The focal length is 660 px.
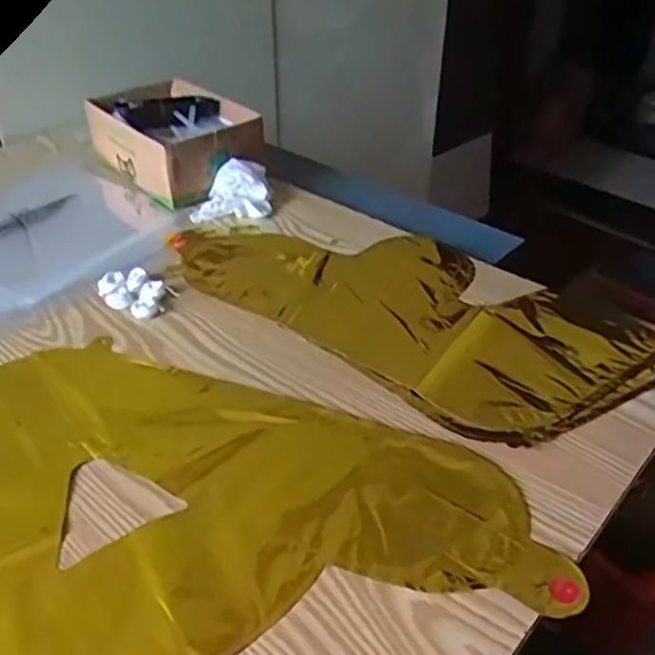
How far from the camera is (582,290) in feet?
3.614

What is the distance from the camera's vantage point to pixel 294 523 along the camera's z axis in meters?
0.384

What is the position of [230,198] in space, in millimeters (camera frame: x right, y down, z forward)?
(-102, -134, 692)

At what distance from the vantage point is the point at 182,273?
1.977ft

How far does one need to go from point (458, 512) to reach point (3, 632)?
248 mm

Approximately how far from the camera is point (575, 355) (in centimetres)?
50.5

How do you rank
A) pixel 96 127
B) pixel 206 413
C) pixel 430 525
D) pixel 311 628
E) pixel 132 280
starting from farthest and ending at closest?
1. pixel 96 127
2. pixel 132 280
3. pixel 206 413
4. pixel 430 525
5. pixel 311 628

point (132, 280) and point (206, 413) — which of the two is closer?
point (206, 413)

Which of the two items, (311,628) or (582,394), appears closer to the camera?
(311,628)

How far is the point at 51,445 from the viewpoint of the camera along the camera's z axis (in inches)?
16.99

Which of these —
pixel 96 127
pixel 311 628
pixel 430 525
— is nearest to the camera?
pixel 311 628

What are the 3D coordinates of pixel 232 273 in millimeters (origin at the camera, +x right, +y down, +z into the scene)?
(-86, -48, 595)

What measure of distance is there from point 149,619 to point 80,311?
11.62 inches

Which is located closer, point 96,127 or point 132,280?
point 132,280

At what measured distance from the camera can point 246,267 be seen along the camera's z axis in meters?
0.605

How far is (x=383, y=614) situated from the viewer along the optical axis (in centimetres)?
33.6

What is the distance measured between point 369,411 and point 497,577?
143mm

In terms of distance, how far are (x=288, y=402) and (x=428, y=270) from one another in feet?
0.651

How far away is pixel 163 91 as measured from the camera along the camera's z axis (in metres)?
0.834

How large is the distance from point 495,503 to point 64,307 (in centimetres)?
38.3

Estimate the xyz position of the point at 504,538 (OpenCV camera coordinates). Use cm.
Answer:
(9.9, 11.8, 37.1)

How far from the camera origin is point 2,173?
793mm

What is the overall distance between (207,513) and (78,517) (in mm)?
75
